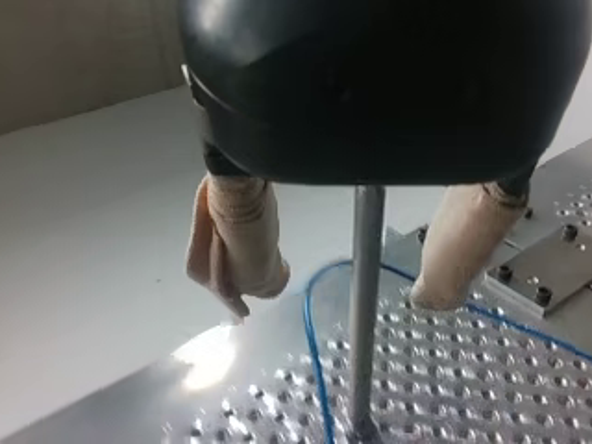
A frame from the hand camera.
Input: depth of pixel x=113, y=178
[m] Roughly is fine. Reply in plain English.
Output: From the lens, pixel x=113, y=178 is about 2.0 m away.
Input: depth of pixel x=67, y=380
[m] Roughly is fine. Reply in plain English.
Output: From the lens, pixel x=67, y=380 is about 1.3 m away.
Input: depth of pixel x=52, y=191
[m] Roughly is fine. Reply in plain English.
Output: From the lens, pixel x=52, y=191 is about 1.9 m away.
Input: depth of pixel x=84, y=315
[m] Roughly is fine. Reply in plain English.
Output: From the lens, pixel x=84, y=315 is about 1.4 m away.
